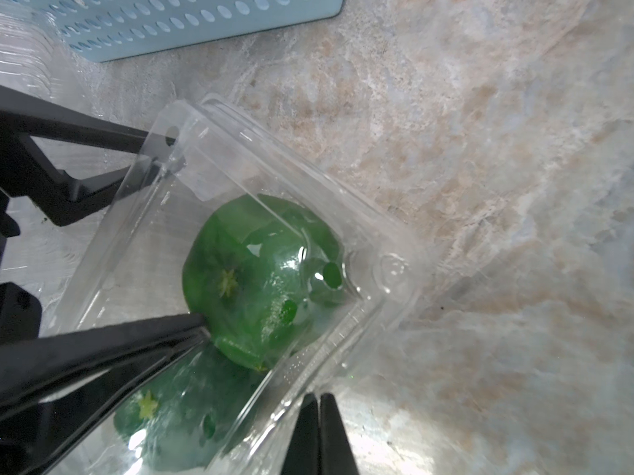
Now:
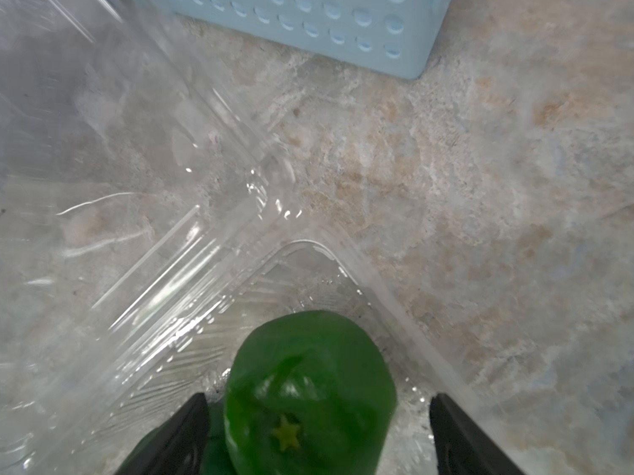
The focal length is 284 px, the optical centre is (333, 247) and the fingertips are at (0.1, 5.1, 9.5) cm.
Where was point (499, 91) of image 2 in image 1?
out of view
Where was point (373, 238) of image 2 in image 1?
[330, 158]
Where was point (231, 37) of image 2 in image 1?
[199, 50]
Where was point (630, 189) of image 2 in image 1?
[568, 14]
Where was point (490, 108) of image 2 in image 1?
[411, 7]
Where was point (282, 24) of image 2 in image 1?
[207, 18]
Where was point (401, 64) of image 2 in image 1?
[318, 1]
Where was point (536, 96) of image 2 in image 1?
out of view
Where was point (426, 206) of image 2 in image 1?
[371, 112]
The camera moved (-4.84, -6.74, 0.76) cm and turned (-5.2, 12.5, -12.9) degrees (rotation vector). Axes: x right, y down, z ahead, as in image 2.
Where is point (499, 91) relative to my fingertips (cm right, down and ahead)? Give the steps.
Same point in image 1: out of view, so can't triangulate
Estimated depth ≈ 15.7 cm
Right of the camera ≈ 9.2 cm
Down from the camera ≈ -8.1 cm
From the fingertips = (right, down, depth) − fingertips = (9.2, -8.1, 15.7) − (0.1, 5.1, 9.5) = (9.1, -13.2, 6.2) cm
Between the fingers? no
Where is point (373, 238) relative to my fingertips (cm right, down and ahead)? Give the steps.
Same point in image 1: (330, 158)
Lens distortion: small
Corrected for the turn = (330, 158) rotated by (5.2, -12.5, 12.9) degrees = (291, 121)
Shift in y = 121 − 238 = -117 px
Pixels from centre = 121 − 247 = -126 px
Depth = (focal length × move down − pixels from centre × move ahead) / shift = (284 × (-6.74) − (-126) × 0.76) / (-117) = (-1914.16 − (-95.76)) / (-117) = -1818.4 / (-117) = 15.5 cm
Right of the camera = (x − centre x) × depth / focal length = (373 − 333) × 15.5 / 284 = 2.2 cm
Down from the camera = (y − centre y) × depth / focal length = (238 − 247) × 15.5 / 284 = -0.5 cm
From the fingertips = (right, down, depth) − fingertips = (2.2, -0.5, 15.5) − (0.1, 5.1, 9.5) = (2.1, -5.6, 6.0) cm
Between the fingers? no
